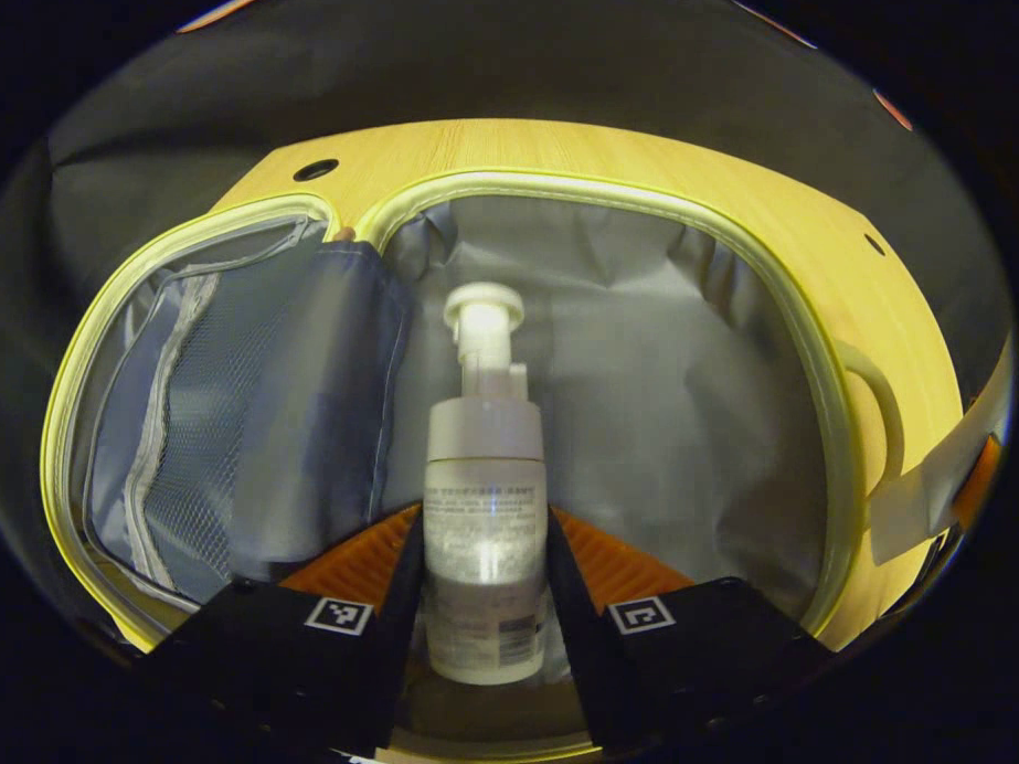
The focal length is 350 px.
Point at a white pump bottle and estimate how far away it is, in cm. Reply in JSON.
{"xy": [485, 473], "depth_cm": 10.8}
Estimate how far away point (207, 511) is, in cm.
12.1
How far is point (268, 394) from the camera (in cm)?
11.3
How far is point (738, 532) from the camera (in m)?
0.14
